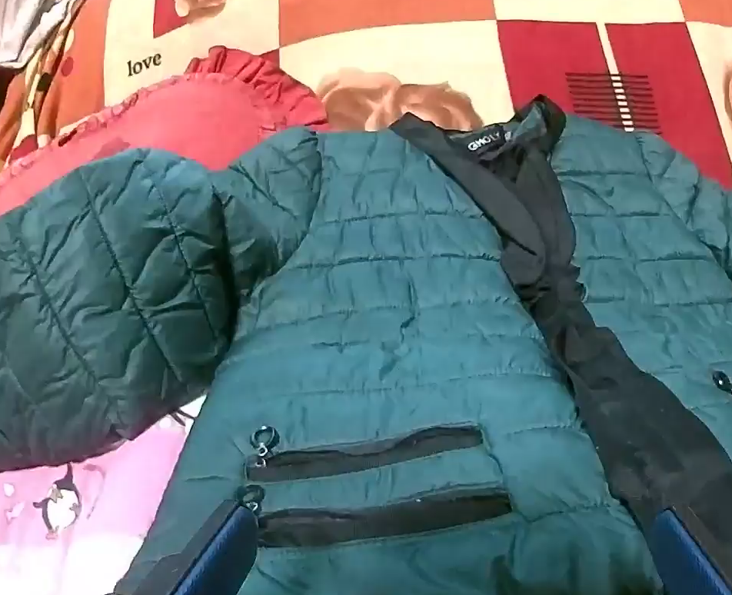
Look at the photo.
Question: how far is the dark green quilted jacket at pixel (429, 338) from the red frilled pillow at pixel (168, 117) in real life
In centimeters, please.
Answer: 38 centimeters

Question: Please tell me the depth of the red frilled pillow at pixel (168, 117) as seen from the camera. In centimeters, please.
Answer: 46 centimeters

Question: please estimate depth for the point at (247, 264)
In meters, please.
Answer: 0.35 meters

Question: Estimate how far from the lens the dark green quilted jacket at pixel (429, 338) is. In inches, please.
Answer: 11 inches

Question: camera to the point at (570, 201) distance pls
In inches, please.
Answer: 16 inches

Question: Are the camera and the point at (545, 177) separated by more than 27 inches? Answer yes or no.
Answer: No

